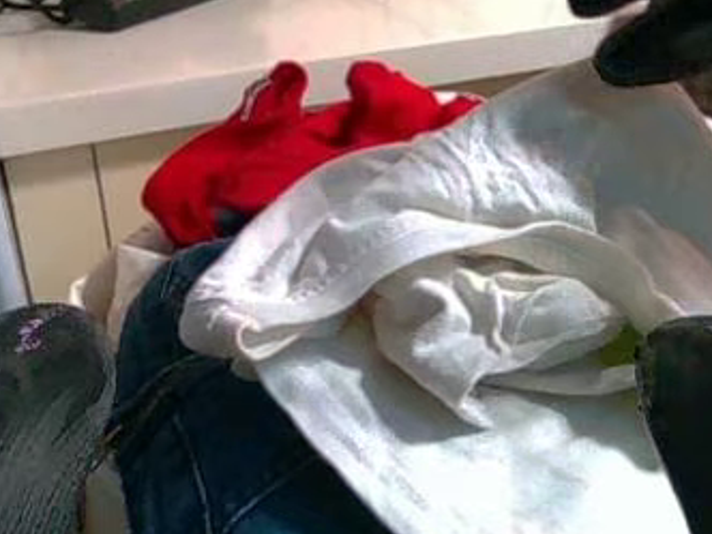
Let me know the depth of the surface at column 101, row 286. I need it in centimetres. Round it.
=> 45
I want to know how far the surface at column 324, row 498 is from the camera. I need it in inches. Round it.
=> 10
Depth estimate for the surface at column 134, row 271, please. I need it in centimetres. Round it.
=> 42
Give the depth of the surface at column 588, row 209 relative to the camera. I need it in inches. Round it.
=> 12
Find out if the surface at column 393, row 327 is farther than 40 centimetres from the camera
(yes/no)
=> no
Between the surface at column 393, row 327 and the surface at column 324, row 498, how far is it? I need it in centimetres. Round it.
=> 6
